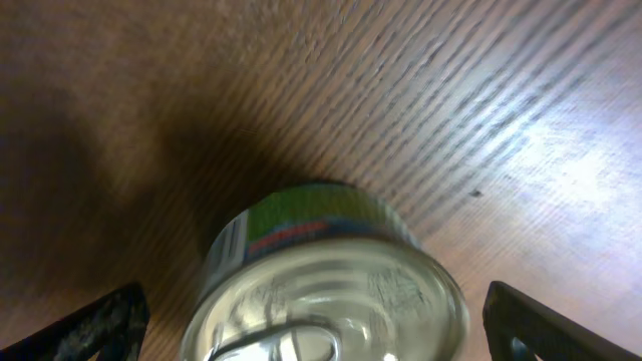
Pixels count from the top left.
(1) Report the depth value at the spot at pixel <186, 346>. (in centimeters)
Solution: About 7.7 centimeters from the camera.
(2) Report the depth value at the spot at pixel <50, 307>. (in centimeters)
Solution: About 10.6 centimeters from the camera.
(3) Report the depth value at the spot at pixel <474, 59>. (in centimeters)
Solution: About 9.2 centimeters from the camera.
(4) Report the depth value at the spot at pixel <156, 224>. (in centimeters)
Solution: About 9.9 centimeters from the camera.
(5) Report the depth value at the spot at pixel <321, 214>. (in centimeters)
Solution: About 8.1 centimeters from the camera.
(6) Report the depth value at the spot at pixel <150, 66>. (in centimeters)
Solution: About 8.2 centimeters from the camera.
